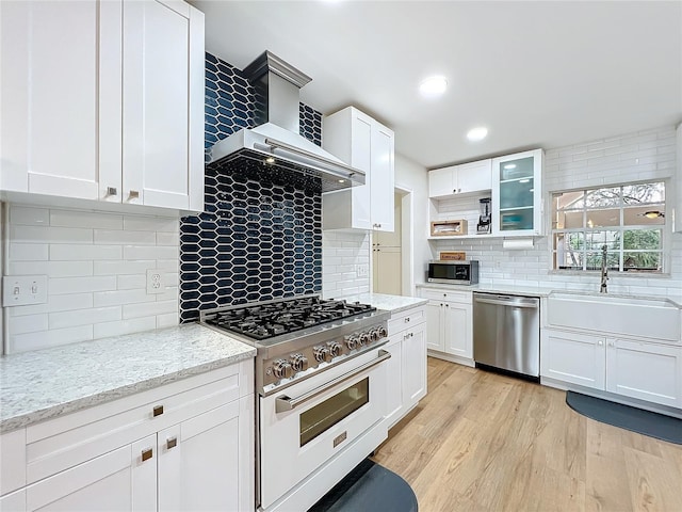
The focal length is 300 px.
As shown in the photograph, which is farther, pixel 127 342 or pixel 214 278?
pixel 214 278

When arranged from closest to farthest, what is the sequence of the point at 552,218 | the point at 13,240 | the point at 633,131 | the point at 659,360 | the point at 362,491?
the point at 13,240 < the point at 362,491 < the point at 659,360 < the point at 633,131 < the point at 552,218

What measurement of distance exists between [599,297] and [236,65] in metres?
3.53

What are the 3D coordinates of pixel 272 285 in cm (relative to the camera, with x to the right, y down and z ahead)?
(-49, 21, 213)

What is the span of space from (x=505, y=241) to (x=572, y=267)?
0.74 m

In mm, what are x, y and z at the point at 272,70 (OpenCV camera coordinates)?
(-430, -1157, 1876)

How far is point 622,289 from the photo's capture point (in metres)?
3.03

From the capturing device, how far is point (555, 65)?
1890mm

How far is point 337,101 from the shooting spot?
2367mm

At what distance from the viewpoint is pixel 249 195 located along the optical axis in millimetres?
1995

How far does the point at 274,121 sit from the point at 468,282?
2849 millimetres

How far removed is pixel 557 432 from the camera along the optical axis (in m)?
2.24

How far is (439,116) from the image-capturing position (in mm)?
2600

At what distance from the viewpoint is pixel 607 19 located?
1.53 metres

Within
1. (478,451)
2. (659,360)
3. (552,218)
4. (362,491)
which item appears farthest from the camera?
(552,218)

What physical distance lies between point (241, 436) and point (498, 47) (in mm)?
2427

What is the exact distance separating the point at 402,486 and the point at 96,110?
2353 millimetres

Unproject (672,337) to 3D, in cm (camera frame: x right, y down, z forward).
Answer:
(263, 65, 238)

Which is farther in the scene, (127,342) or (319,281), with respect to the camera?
(319,281)

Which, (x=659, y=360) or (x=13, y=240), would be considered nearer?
(x=13, y=240)

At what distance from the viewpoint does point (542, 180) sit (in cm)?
330

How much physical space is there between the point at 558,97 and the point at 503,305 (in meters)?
1.94

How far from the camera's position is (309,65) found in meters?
1.92
